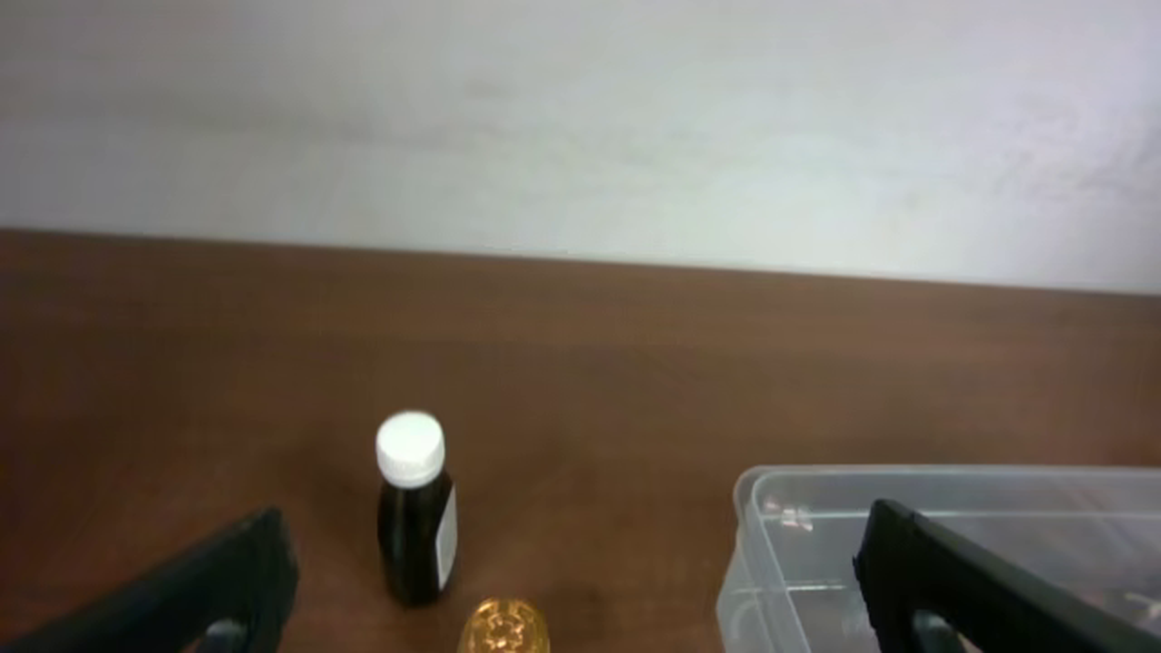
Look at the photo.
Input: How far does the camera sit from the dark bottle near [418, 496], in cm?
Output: 27.0 centimetres
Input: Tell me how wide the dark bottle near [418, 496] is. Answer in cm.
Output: 3.5 centimetres
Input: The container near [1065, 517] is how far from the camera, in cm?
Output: 33.1 centimetres
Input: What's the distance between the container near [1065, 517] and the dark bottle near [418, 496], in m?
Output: 0.357 metres
